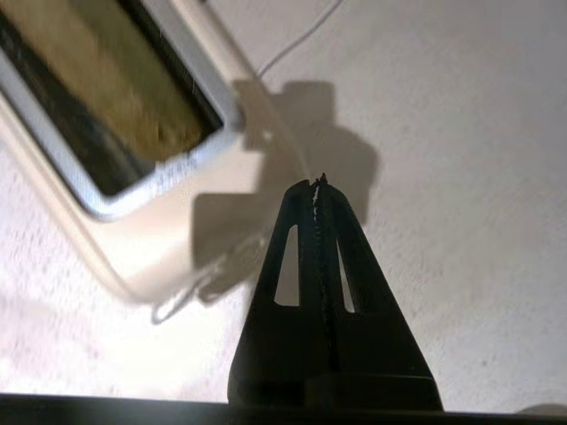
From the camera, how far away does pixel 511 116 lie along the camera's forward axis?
422 millimetres

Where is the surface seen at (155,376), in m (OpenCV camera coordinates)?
(-0.118, 0.151, 0.341)

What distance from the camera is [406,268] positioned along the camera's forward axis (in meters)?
0.390

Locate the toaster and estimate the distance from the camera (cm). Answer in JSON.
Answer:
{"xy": [163, 235], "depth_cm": 18.9}

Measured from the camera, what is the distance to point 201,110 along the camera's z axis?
0.645 feet

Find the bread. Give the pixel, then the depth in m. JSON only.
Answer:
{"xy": [103, 76], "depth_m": 0.185}

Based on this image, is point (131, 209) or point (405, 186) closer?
point (131, 209)

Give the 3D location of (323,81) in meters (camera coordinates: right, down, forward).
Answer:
(0.040, -0.136, 0.393)

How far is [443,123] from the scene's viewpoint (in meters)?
0.409

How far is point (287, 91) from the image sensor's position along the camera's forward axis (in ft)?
1.266

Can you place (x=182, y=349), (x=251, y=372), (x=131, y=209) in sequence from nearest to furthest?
1. (x=251, y=372)
2. (x=131, y=209)
3. (x=182, y=349)

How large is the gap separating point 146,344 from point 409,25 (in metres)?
0.425

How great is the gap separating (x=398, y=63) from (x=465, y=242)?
8.06 inches

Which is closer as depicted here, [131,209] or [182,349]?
[131,209]

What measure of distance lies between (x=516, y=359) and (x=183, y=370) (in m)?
0.346

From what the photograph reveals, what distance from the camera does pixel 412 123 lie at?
40.4 centimetres

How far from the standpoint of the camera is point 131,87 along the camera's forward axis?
0.188 metres

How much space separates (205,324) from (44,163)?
220 millimetres

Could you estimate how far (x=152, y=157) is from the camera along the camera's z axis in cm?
19.0
